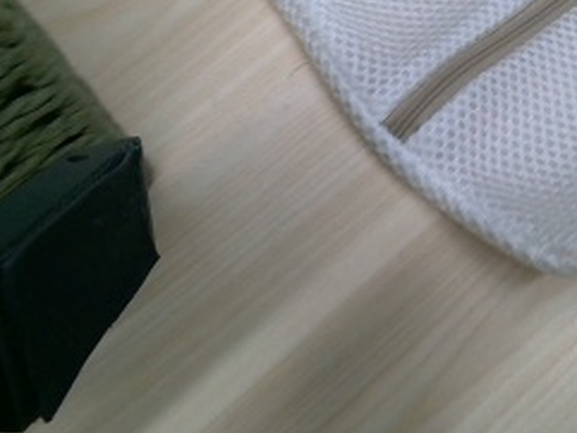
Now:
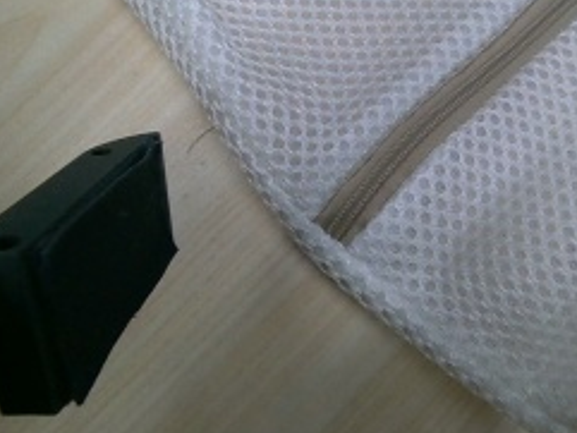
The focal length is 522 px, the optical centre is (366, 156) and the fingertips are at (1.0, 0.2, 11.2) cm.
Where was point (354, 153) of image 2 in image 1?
[412, 79]
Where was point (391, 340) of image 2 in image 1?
[431, 213]
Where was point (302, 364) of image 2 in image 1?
[365, 226]
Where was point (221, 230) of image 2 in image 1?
[311, 131]
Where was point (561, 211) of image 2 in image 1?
[558, 134]
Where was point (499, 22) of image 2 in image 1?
[519, 3]
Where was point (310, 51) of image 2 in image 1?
[382, 13]
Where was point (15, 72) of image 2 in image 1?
[167, 14]
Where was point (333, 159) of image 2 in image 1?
[398, 81]
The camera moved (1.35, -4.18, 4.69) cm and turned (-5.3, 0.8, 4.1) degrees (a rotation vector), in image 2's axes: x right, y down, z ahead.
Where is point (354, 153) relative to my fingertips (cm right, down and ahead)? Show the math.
In image 1: (412, 79)
Lens distortion: small
Corrected for the turn = (412, 79) rotated by (5.3, -0.8, -4.1) degrees = (398, 26)
Disparity in y = 26 - 153 = -127 px
Pixels from centre = 26 - 156 = -130 px
Depth = (focal length * move down - pixels from centre * move ahead) / disparity = (522 * (-4.18) - (-130) * 4.69) / (-127) = (-2181.96 - (-609.7)) / (-127) = -1572.26 / (-127) = 12.4 cm
Right of the camera = (x - centre x) * depth / focal length = (354 - 366) * 12.4 / 522 = -0.3 cm
Down from the camera = (y - centre y) * depth / focal length = (153 - 156) * 12.4 / 522 = -0.1 cm
Offset = (right, down, depth) - fingertips = (-0.3, -0.1, 12.4) - (1.0, 0.2, 11.2) = (-1.3, -0.3, 1.2) cm
Between the fingers? maybe
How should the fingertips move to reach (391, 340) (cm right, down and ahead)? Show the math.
In image 1: (431, 213)
Lens distortion: small
Corrected for the turn = (431, 213) rotated by (5.3, -0.8, -4.1) degrees = (425, 160)
Disparity in y = 160 - 340 = -180 px
Pixels from centre = 160 - 156 = 4 px
Depth = (focal length * move down - pixels from centre * move ahead) / disparity = (522 * (-4.18) - 4 * 4.69) / (-180) = (-2181.96 - 18.76) / (-180) = -2200.72 / (-180) = 12.2 cm
Right of the camera = (x - centre x) * depth / focal length = (391 - 366) * 12.2 / 522 = 0.6 cm
Down from the camera = (y - centre y) * depth / focal length = (340 - 156) * 12.2 / 522 = 4.3 cm
Offset = (right, down, depth) - fingertips = (0.6, 4.3, 12.2) - (1.0, 0.2, 11.2) = (-0.4, 4.1, 1.0) cm
Between the fingers? no
